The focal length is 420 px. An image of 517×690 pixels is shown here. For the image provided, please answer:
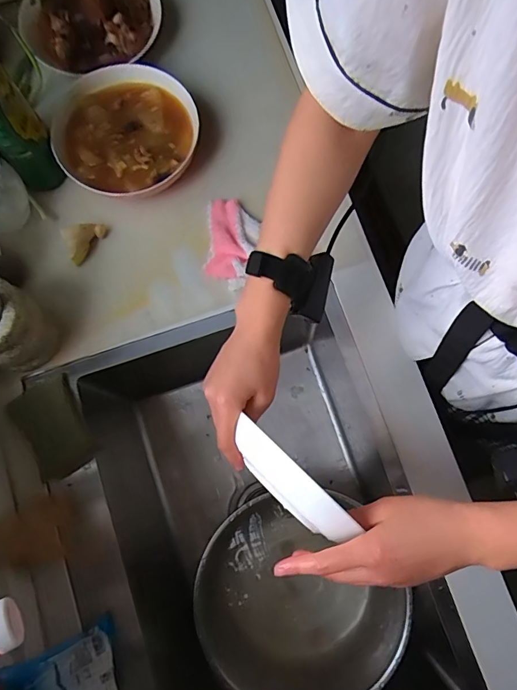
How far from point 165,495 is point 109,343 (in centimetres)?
36.8

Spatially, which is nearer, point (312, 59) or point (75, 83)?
point (312, 59)

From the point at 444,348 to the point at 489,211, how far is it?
218 mm

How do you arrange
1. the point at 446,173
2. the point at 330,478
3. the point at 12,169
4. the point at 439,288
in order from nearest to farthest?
the point at 446,173, the point at 439,288, the point at 12,169, the point at 330,478

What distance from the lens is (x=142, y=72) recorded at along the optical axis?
26.08 inches

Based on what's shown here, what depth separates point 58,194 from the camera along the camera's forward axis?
2.194 feet

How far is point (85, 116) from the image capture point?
0.67 metres

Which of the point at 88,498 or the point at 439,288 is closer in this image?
the point at 439,288

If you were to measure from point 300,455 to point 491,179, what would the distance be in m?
0.58

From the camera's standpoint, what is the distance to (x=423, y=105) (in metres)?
0.32

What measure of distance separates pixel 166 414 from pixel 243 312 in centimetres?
47.8

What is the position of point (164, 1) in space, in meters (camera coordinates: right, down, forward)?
(-0.145, -0.540, 0.740)

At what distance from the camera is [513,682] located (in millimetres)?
474

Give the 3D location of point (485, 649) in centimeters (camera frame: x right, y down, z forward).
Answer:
(31.1, 41.8, 51.6)

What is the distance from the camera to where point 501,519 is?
292mm

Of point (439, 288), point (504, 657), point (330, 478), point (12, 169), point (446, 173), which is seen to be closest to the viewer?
point (446, 173)

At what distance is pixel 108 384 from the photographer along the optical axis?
2.110ft

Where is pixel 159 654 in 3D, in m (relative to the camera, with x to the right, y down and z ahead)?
(-0.163, 0.522, 0.673)

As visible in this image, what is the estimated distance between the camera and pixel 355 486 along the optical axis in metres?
0.71

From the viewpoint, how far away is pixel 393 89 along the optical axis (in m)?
0.29

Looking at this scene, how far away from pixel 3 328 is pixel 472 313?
51.1cm

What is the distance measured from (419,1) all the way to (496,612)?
0.70 m

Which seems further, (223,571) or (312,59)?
(223,571)
